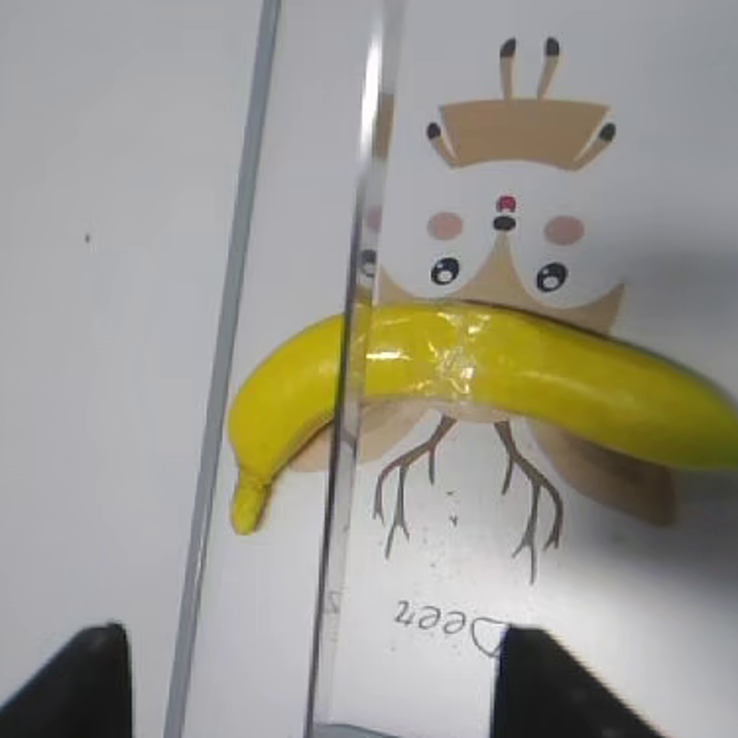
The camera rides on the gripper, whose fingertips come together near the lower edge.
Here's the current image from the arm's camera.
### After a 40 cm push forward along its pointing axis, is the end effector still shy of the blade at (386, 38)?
No.

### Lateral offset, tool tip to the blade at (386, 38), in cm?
3.0 right

